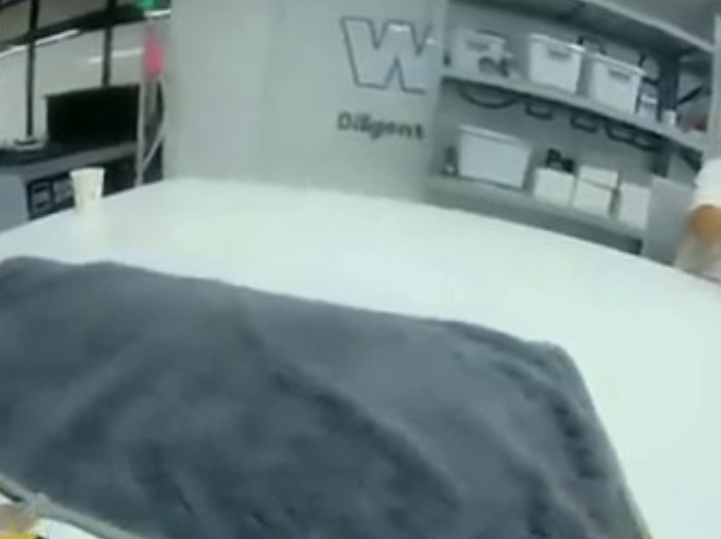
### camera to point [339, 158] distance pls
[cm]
282.3 cm

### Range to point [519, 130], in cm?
261.2 cm

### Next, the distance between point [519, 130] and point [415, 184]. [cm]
74.6 cm

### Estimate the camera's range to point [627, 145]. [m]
2.515 m

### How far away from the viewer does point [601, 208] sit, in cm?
232.5 cm

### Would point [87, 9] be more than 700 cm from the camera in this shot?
No

